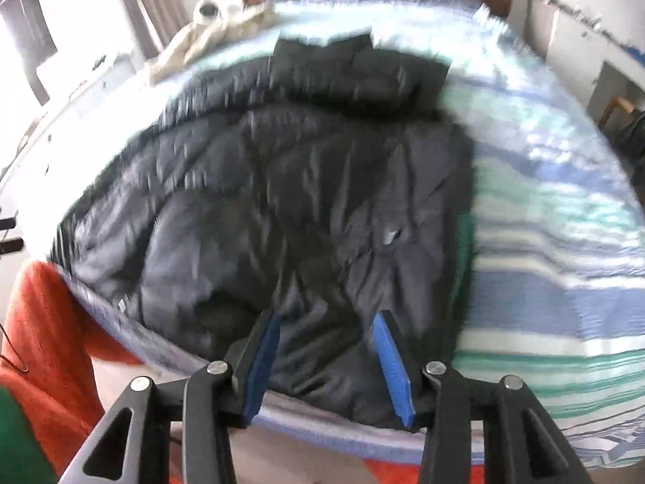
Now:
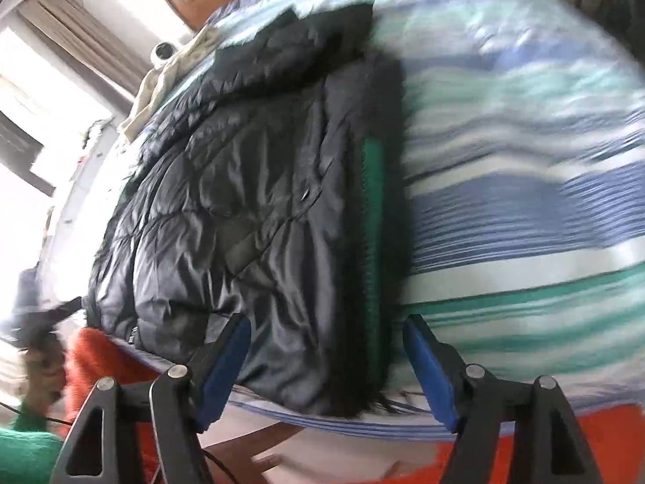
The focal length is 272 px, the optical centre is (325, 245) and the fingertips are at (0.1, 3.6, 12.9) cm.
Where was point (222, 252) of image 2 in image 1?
[295, 261]
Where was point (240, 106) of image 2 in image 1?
[319, 112]
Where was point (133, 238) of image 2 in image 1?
[156, 197]
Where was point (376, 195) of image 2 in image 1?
[462, 262]
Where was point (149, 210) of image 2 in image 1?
[184, 175]
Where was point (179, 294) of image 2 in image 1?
[232, 287]
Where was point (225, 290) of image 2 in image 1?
[295, 299]
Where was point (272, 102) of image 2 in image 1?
[352, 124]
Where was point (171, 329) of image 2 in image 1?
[204, 319]
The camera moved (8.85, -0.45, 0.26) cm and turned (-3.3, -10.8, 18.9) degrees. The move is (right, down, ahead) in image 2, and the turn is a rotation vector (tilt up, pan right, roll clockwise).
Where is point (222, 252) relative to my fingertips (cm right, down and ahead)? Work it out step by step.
Match in image 1: (295, 261)
Lens distortion: small
Corrected for the turn = (295, 261) rotated by (3.3, 10.8, -18.9) degrees = (350, 246)
Parallax in x = 350 − 222 = 128 px
Pixels from centre = 350 − 325 = 25 px
Depth = (focal length × move right − pixels from centre × move ahead) / parallax = (272 × 8.85 − 25 × 0.26) / 128 = (2407.2 − 6.5) / 128 = 2400.7 / 128 = 18.8 cm
Right of the camera ≈ -7.5 cm
Down from the camera ≈ 0.5 cm
From the fingertips = (right, down, depth) − fingertips = (-7.5, 0.5, 18.8) − (0.1, 3.6, 12.9) = (-7.6, -3.1, 5.9) cm
Between the fingers? no
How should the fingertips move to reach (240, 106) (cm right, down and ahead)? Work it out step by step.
Match in image 1: (319, 112)
Lens distortion: too large to triangulate
Estimated depth ≈ 26.7 cm
Right of the camera ≈ -9.6 cm
Down from the camera ≈ -15.7 cm
From the fingertips = (right, down, depth) − fingertips = (-9.6, -15.7, 26.7) − (0.1, 3.6, 12.9) = (-9.7, -19.3, 13.8) cm
Between the fingers? no
